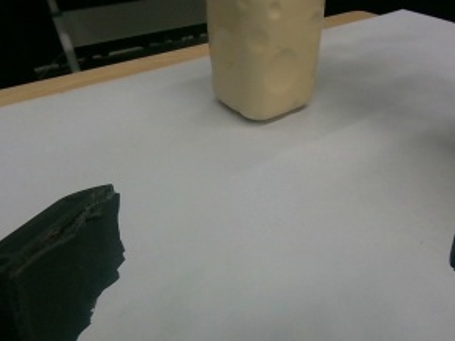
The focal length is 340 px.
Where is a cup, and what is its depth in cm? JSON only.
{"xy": [264, 55], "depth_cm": 27.5}
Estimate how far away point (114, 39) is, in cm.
159.9
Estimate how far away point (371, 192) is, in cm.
25.2
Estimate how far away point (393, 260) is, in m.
0.206
